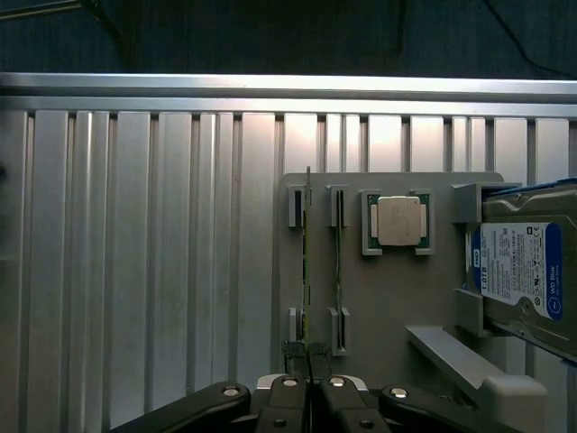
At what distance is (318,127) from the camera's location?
0.338 metres

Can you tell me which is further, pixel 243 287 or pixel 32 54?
pixel 32 54

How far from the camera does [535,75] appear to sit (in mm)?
1209

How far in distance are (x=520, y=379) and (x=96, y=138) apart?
0.380 meters

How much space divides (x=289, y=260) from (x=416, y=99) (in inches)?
7.71

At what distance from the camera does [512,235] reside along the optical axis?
252 millimetres

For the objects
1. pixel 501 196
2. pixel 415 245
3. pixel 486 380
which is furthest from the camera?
pixel 415 245

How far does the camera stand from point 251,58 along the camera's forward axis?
3.881ft

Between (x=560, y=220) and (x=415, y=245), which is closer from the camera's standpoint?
(x=560, y=220)

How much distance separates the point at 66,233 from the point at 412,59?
1.209m

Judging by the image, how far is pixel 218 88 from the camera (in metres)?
0.335

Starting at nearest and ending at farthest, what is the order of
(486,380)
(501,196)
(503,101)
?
(486,380)
(501,196)
(503,101)

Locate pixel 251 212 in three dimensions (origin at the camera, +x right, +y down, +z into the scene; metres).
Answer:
(-0.033, -0.008, 0.332)

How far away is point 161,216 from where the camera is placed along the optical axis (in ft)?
1.092

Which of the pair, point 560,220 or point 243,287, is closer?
point 560,220

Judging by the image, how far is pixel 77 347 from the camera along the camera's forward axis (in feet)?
1.086

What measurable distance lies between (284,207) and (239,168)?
5.7 cm

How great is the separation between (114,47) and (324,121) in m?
1.147

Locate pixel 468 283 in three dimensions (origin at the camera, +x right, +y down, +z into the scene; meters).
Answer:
(0.160, 0.056, 0.313)

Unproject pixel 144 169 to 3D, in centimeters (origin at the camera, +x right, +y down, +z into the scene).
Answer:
(-13.5, -4.9, 33.4)

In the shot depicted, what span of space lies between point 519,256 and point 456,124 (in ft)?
0.483

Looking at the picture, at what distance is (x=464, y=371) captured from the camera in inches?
9.03

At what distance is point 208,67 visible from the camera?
1.179m
